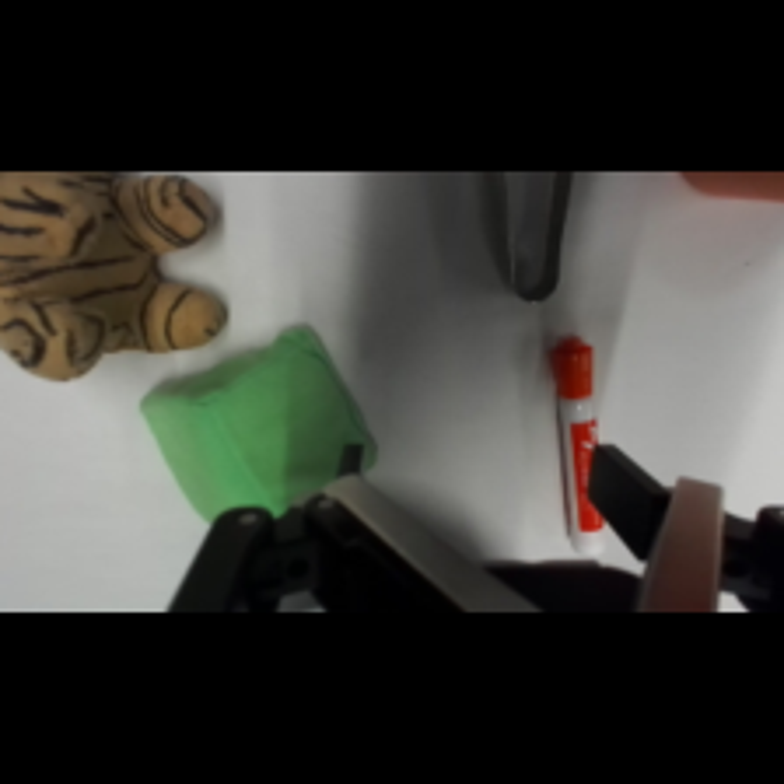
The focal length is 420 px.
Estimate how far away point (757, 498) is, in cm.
24.6
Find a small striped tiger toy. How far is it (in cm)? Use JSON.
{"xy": [78, 278], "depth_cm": 16.5}
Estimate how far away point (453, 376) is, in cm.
22.2
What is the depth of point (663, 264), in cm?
20.4
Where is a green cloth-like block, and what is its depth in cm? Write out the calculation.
Location: (267, 428)
Edges: (176, 473), (345, 388)
Apparent size = sqrt((345 - 176)^2 + (473 - 388)^2) = 189 px
True size: about 9.3 cm
Depth = focal length * true size / apparent size = 420 * 9.3 / 189 = 20.7 cm
